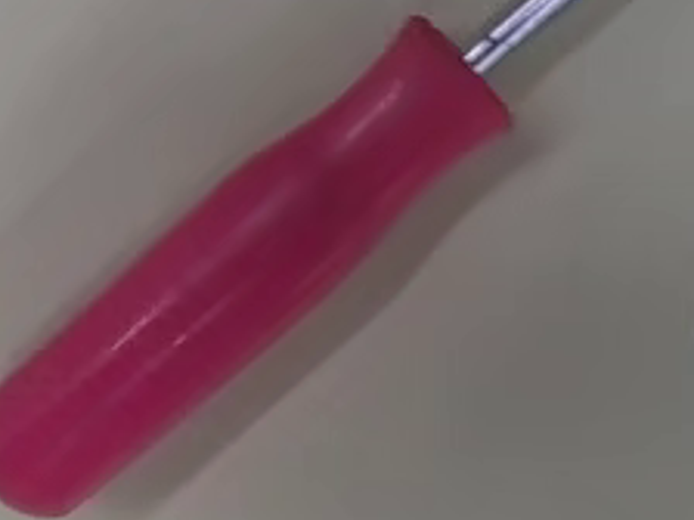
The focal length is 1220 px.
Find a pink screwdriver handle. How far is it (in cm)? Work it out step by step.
Position in the image: (280, 233)
Endpoints: (181, 223), (281, 333)
Size in the image = √((281 - 181)² + (333 - 223)²) = 149 px
Physical size ≈ 2.0 cm
Distance = focal length · physical size / size in the image = 1220 · 2.0 / 149 = 16.4 cm
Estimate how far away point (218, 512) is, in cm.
17.7
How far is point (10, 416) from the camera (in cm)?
17.0
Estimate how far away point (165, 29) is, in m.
0.174
